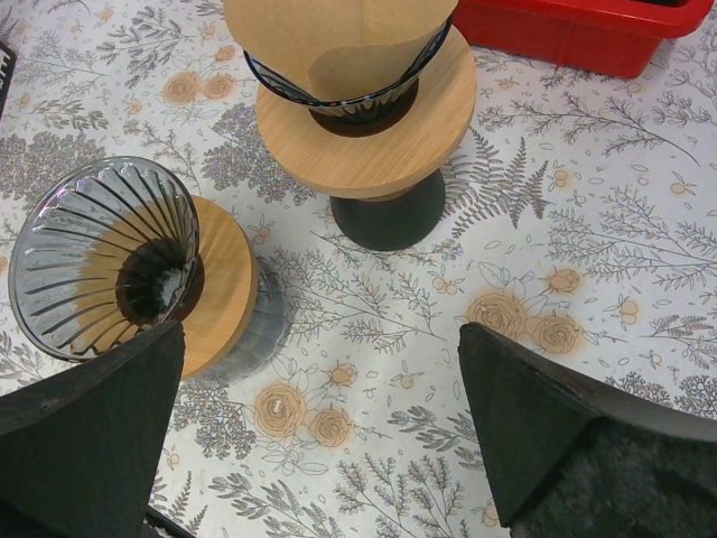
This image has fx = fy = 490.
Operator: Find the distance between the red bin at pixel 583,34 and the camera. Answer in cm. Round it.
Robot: 36 cm.
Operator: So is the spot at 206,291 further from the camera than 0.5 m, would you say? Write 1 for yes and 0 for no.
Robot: 0
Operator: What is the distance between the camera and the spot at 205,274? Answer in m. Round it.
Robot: Around 0.28 m.
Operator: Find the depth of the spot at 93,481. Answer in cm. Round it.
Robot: About 9 cm.
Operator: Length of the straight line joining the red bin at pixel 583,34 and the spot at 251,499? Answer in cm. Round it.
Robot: Somewhere around 41 cm.
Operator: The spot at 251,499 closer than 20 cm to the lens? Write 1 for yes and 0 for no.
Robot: 0
